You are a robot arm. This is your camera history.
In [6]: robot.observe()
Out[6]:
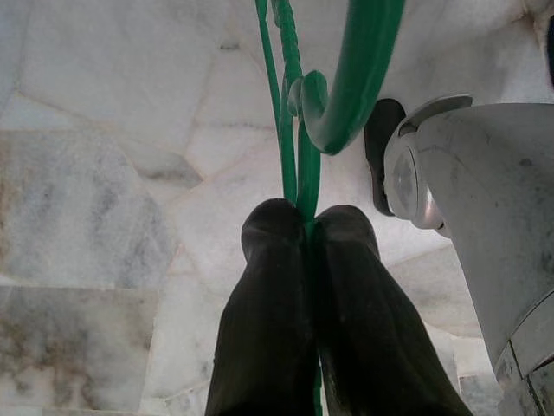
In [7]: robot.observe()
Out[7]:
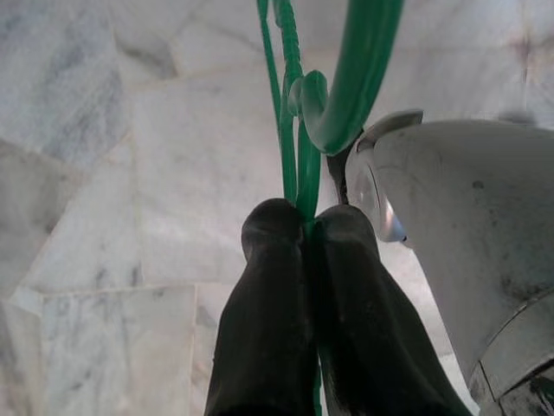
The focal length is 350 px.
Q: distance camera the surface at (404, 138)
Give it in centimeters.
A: 21.5 cm
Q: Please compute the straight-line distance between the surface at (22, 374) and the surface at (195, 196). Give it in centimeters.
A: 56.5 cm
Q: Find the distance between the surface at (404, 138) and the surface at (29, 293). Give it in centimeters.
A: 80.0 cm
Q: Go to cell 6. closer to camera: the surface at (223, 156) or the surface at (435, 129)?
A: The surface at (435, 129)
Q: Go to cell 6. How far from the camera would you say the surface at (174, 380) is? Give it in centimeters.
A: 77.1 cm
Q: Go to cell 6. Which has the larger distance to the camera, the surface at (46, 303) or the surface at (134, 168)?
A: The surface at (46, 303)
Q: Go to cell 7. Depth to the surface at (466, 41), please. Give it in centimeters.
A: 56.4 cm
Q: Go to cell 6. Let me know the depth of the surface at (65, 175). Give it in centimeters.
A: 65.8 cm
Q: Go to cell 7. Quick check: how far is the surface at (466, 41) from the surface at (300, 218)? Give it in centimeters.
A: 62.4 cm
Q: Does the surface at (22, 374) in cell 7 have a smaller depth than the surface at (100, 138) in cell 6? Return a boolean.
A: False
